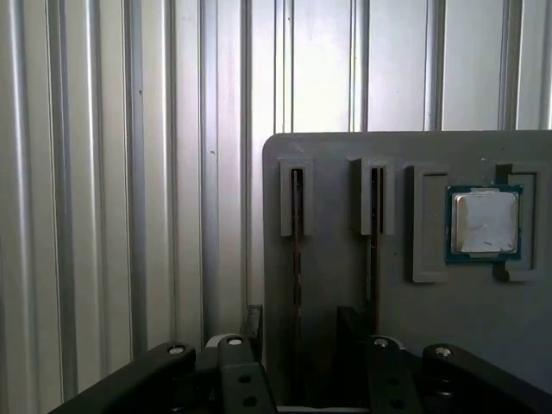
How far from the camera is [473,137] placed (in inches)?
6.69

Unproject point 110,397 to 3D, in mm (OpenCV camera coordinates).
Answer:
(-39, 44, 79)

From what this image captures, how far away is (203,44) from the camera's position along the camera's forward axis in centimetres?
17.6

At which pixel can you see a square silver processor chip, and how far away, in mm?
[484,222], 161 mm

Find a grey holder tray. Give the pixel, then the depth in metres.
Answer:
(336, 147), 0.170 metres

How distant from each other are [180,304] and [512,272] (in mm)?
170

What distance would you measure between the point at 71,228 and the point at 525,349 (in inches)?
9.87

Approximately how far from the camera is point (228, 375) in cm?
8.8

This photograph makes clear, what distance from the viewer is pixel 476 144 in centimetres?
17.0

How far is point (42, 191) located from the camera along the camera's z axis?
0.182 meters

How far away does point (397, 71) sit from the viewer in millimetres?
176

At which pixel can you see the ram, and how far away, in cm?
(297,250), 15.9 cm

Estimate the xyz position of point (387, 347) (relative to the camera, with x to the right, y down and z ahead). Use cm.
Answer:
(3.4, 4.2, 10.3)

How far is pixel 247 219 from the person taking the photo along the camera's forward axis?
18.2cm

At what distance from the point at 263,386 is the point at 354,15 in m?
0.176

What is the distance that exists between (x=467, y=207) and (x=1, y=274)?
246 mm

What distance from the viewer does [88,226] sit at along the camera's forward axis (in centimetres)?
18.3
